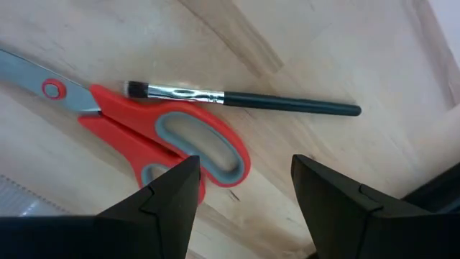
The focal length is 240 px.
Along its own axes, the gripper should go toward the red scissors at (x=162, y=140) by 4.9 centimeters left and 0.2 centimeters up.
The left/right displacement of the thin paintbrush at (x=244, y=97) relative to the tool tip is 0.2 centimeters left.
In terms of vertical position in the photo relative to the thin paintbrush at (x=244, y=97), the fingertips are further down.
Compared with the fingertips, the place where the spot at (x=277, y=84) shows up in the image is higher.
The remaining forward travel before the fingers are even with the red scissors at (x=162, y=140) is 2.9 centimeters.
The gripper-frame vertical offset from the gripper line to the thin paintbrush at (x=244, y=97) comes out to 2.6 centimeters up.
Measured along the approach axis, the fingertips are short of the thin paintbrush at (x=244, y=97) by 3.2 centimeters.
